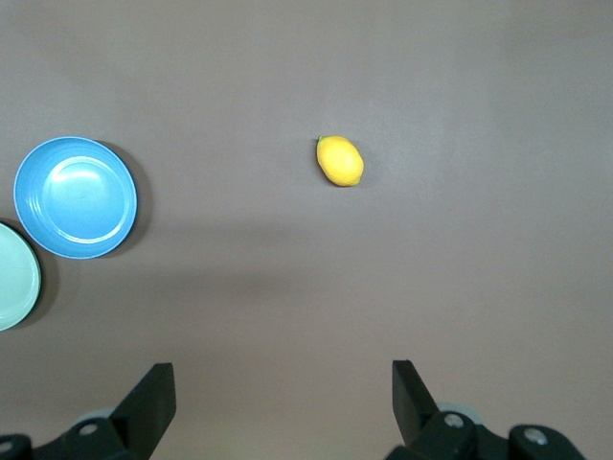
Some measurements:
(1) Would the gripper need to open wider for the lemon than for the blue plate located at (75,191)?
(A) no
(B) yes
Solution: A
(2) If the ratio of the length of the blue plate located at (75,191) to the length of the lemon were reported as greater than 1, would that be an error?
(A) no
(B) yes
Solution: A
